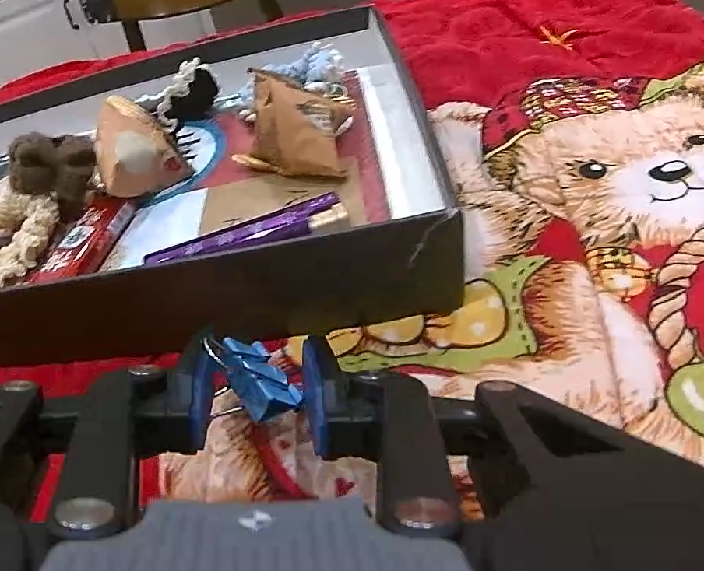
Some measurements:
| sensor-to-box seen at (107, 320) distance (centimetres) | 19 |
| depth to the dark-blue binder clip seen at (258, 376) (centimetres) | 13 |
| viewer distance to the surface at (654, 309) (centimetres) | 18 |
